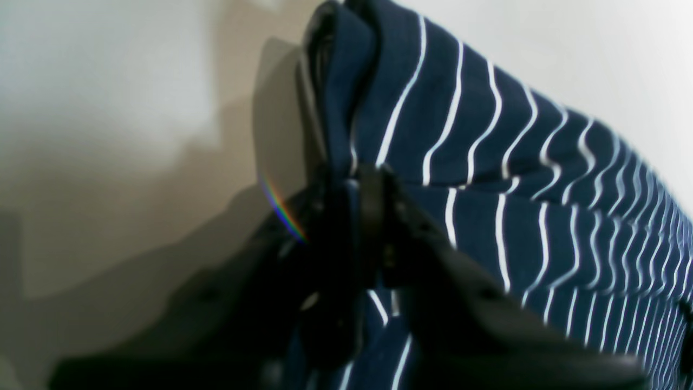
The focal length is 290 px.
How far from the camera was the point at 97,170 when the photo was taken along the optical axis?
0.09 meters

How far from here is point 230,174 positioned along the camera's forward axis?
0.11 metres

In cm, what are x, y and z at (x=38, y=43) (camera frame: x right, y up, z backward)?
(-9.3, 4.6, -8.4)

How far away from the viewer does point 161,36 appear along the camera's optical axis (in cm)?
9.6

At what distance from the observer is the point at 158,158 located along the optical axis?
0.10 m

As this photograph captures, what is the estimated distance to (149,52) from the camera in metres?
0.10

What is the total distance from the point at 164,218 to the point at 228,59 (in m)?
0.06

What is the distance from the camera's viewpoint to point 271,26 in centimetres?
11.0

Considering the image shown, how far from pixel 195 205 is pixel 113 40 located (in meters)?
0.06

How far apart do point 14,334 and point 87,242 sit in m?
0.03

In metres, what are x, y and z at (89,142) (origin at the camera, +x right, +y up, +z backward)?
(-0.082, 0.017, -0.091)

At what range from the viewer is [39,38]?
8.4 centimetres

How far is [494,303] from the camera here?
0.06 m

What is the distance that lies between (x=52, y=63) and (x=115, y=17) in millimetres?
23

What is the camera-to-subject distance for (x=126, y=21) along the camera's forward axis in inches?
3.64

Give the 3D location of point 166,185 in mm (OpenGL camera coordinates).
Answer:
(-63, 4, -99)

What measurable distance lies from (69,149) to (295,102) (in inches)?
2.84

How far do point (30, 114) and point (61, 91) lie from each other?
0.035 feet
